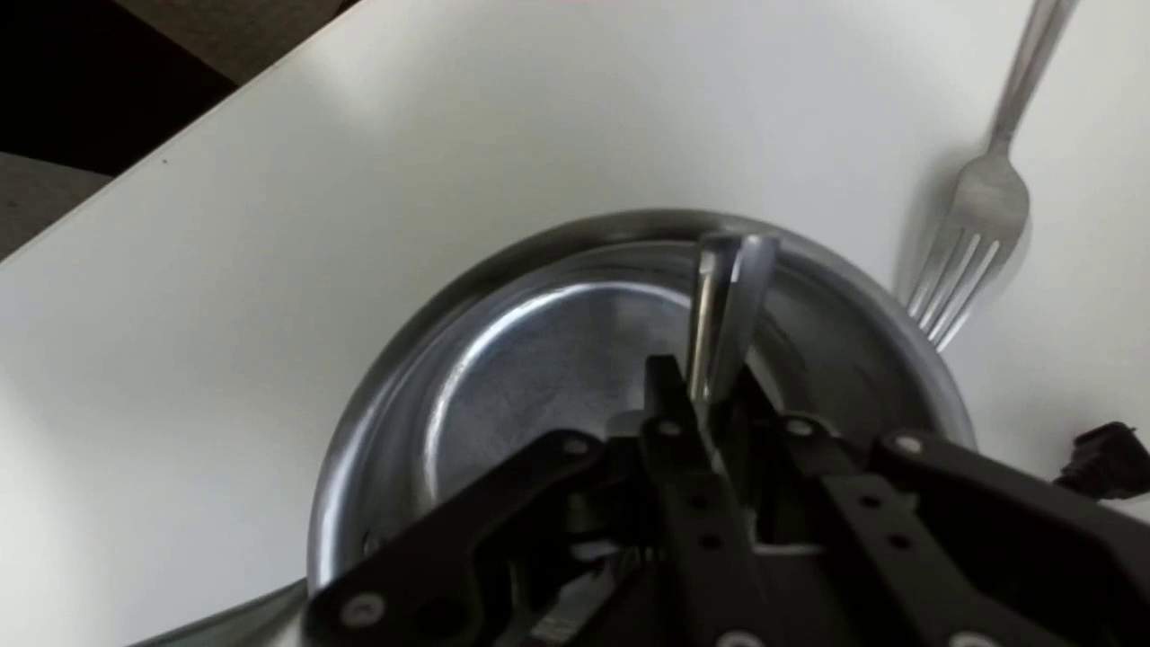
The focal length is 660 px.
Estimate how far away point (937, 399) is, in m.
0.163
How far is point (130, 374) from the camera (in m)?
0.213
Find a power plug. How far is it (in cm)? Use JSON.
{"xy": [1110, 460], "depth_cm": 23.7}
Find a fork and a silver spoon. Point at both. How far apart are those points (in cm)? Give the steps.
Fork: at (987, 198), depth ≈ 22.7 cm
Silver spoon: at (729, 301), depth ≈ 14.2 cm
Offset across the image ≈ 11.5 cm
Depth offset = 22.7 − 14.2 = 8.5 cm
Distance = √(offset across the image² + depth offset²) = √(11.5² + 8.5²) = 14.3 cm
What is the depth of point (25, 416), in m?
0.211
